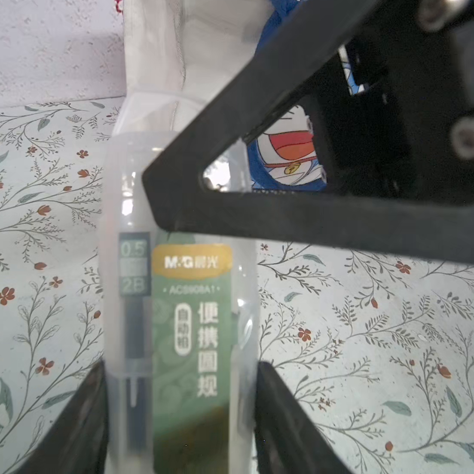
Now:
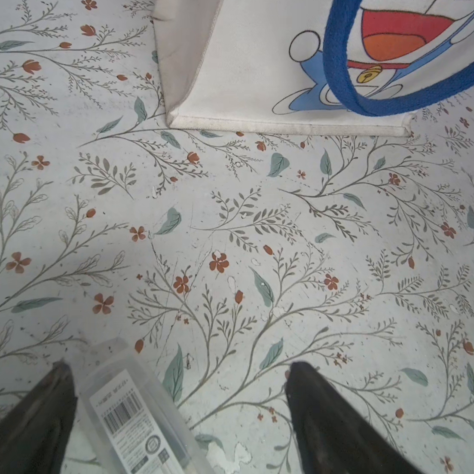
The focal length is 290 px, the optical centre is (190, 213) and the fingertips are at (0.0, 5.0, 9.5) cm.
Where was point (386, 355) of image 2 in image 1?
[366, 392]
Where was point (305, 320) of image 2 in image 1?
[286, 372]
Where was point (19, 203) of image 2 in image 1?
[41, 317]
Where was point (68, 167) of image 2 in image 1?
[77, 281]
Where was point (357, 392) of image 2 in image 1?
[344, 432]
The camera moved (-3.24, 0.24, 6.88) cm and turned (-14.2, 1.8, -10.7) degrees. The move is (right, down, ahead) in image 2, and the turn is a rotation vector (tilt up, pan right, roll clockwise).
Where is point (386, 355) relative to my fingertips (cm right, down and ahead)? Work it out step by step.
In image 1: (366, 392)
Lens distortion: small
Without the rotation = (366, 392) rotated by (14.2, -1.8, 10.7) degrees = (309, 326)
Shift in x = 309 - 386 = -77 px
Pixels from centre = 309 - 190 = 119 px
Depth = (focal length × move right - pixels from centre × move ahead) / shift = (290 × (-3.24) - 119 × 6.88) / (-77) = (-939.6 - 818.72) / (-77) = -1758.32 / (-77) = 22.8 cm
Right of the camera ≈ 15.5 cm
Down from the camera ≈ 10.6 cm
Offset = (right, down, depth) - fingertips = (15.5, 10.6, 22.8) - (0.0, 5.0, 9.5) = (15.5, 5.6, 13.3) cm
Would closing now pinch that exact spot? no
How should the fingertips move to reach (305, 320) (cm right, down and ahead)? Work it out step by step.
In image 1: (286, 372)
Lens distortion: small
Without the rotation = (286, 372) rotated by (14.2, -1.8, 10.7) degrees = (246, 300)
Shift in x = 246 - 305 = -59 px
Pixels from centre = 246 - 190 = 56 px
Depth = (focal length × move right - pixels from centre × move ahead) / shift = (290 × (-3.24) - 56 × 6.88) / (-59) = (-939.6 - 385.28) / (-59) = -1324.88 / (-59) = 22.5 cm
Right of the camera ≈ 8.9 cm
Down from the camera ≈ 7.8 cm
Offset = (right, down, depth) - fingertips = (8.9, 7.8, 22.5) - (0.0, 5.0, 9.5) = (8.9, 2.8, 13.0) cm
Would closing now pinch that exact spot? no
